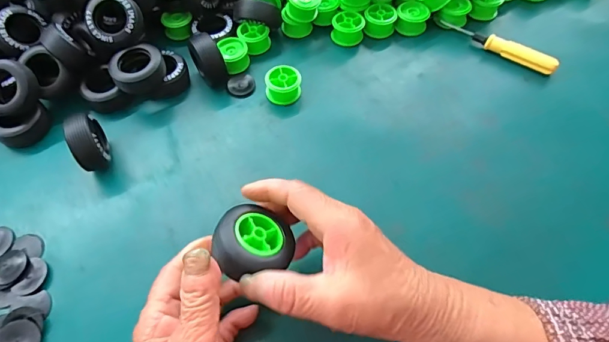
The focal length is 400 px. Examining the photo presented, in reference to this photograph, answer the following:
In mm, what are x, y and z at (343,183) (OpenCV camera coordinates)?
(32, 10, 345)

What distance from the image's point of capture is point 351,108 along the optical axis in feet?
1.273

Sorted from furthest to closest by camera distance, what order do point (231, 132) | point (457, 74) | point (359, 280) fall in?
point (457, 74)
point (231, 132)
point (359, 280)

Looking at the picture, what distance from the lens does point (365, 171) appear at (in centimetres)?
35.1

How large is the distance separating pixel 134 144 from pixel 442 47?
0.330 meters

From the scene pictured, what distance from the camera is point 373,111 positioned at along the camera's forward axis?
0.386 meters

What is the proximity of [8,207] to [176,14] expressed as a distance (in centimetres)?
25.3

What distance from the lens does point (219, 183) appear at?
345 millimetres

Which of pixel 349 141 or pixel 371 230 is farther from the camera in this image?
pixel 349 141

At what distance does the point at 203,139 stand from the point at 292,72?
0.348ft

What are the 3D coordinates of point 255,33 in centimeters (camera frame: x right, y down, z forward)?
(-5.1, -14.4, 41.3)

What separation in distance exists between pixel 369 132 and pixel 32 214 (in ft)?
0.988

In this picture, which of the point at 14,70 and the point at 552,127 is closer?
the point at 14,70

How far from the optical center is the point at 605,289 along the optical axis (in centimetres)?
30.7

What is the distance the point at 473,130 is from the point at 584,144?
94 millimetres

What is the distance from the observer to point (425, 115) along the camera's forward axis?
0.383 m

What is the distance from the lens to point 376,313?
216 millimetres

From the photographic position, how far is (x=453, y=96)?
39.7 cm

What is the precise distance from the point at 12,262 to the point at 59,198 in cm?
6.1

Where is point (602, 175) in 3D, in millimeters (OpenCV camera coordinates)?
(244, 3, 354)

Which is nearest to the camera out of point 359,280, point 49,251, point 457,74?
point 359,280

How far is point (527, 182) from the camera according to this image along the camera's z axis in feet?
1.140

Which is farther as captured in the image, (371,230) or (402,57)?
(402,57)
